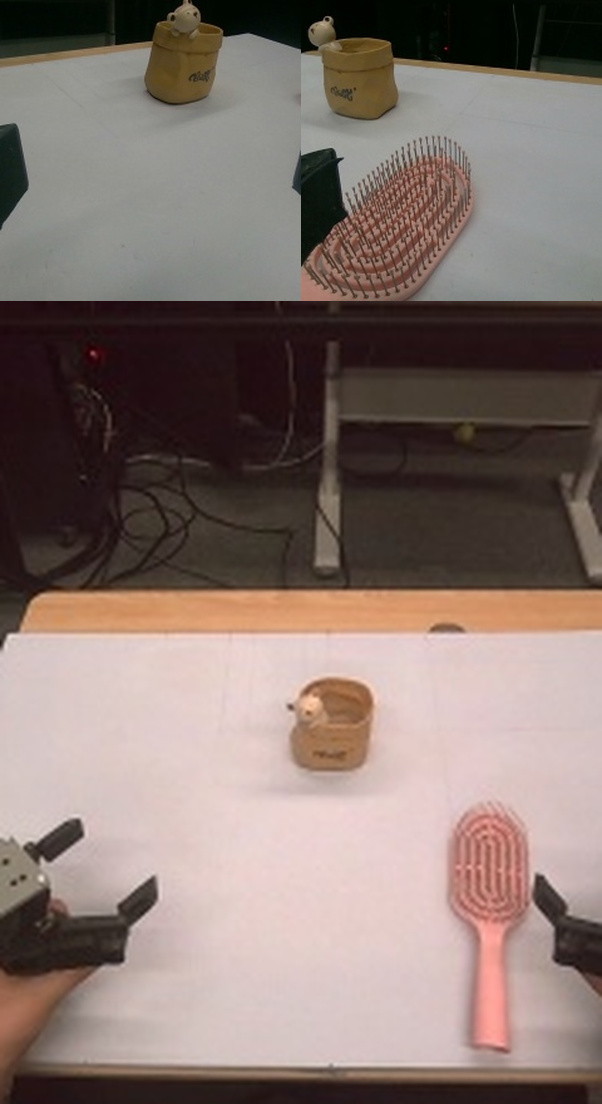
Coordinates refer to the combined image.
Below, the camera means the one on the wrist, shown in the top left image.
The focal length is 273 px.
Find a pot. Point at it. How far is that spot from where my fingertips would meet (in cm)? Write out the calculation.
Where the fingertips would meet: at (158, 138), depth ~ 10.8 cm
Pot: at (183, 62), depth ~ 28.8 cm
Forward = object depth - fingertip depth = 28.8 - 10.8 = 18.0 cm
Right of the fingertips ~ 3.4 cm
Down from the fingertips ~ -8.9 cm
Total distance = sqrt(forward**2 + right**2 + down**2) = sqrt(18.0**2 + 3.4**2 + (-8.9)**2) = 20.4 cm
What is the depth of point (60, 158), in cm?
21.9
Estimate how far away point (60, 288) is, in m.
0.14
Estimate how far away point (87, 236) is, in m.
0.16
